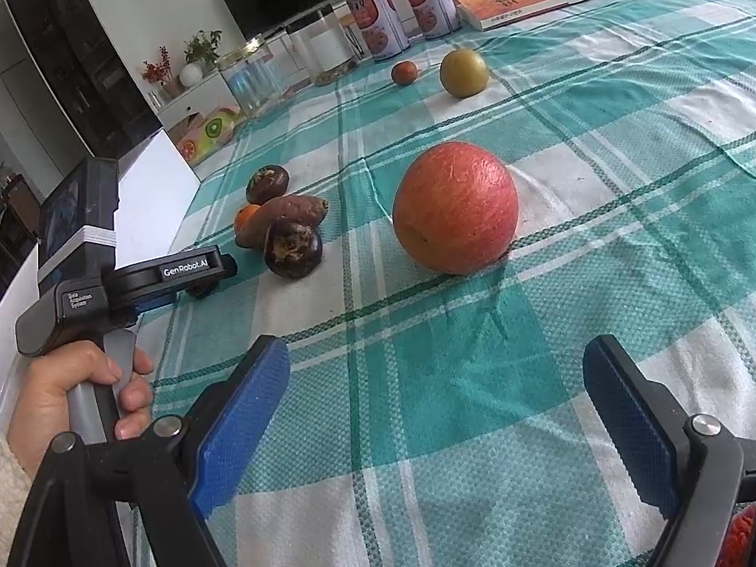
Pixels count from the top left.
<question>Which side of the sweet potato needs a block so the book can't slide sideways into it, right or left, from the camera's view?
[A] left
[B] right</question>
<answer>B</answer>
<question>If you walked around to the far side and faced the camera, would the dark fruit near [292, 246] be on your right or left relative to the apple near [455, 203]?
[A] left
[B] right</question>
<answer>B</answer>
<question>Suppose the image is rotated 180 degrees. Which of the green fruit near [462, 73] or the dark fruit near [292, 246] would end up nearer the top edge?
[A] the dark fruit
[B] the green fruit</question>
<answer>A</answer>
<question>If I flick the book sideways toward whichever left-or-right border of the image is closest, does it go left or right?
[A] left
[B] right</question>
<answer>B</answer>
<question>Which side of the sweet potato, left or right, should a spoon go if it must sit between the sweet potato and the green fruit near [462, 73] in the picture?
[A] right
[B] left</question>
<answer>A</answer>
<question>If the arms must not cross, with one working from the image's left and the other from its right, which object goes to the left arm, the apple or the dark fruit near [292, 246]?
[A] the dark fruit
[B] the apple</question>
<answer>A</answer>
